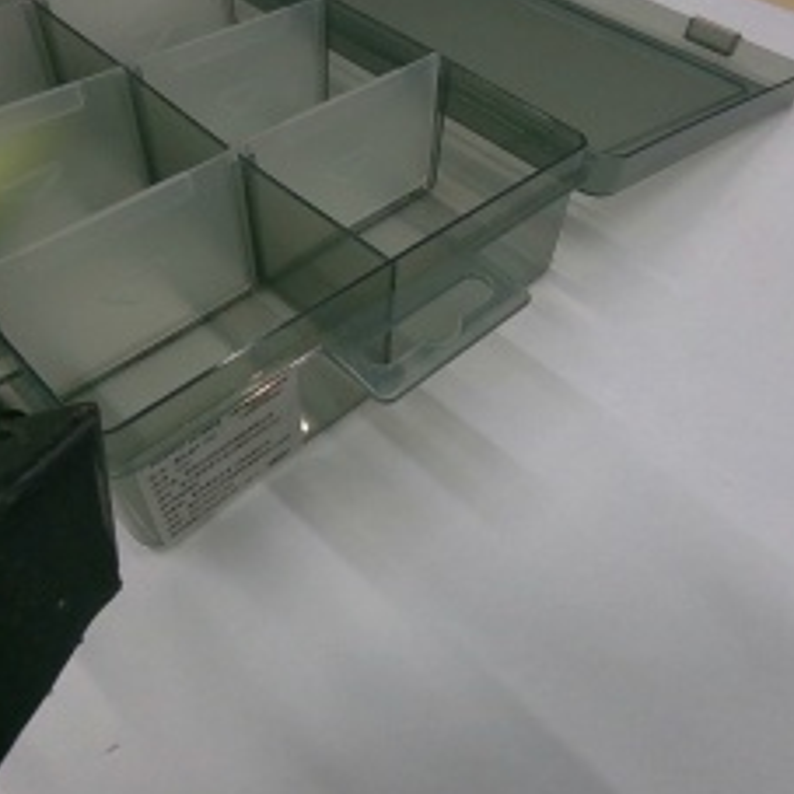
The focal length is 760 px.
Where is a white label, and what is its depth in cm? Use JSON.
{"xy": [243, 445], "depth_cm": 14.6}
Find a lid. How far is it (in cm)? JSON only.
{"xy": [645, 75], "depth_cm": 28.3}
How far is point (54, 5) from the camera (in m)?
0.214
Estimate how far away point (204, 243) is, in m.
0.175
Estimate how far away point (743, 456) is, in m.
0.174
